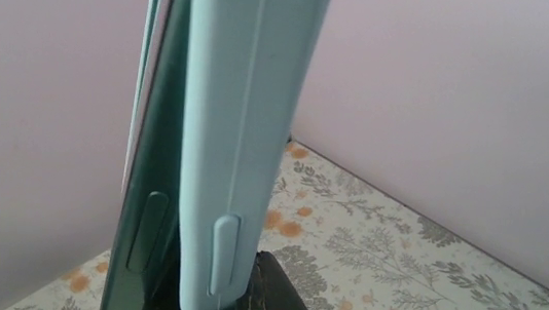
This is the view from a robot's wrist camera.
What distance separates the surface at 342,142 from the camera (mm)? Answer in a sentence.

Along the camera's viewing axis, the surface at 342,142 is 707 mm out.

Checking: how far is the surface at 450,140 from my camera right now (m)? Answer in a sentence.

The camera is separated from the surface at 450,140 by 0.526 m.

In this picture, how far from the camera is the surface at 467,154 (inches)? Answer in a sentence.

From the viewpoint of this photo, the surface at 467,154 is 20.5 in away.

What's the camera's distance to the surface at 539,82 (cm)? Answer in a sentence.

From where the picture was taken, the surface at 539,82 is about 40.9 cm away.

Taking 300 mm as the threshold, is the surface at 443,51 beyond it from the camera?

yes

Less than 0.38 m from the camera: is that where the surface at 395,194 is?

no

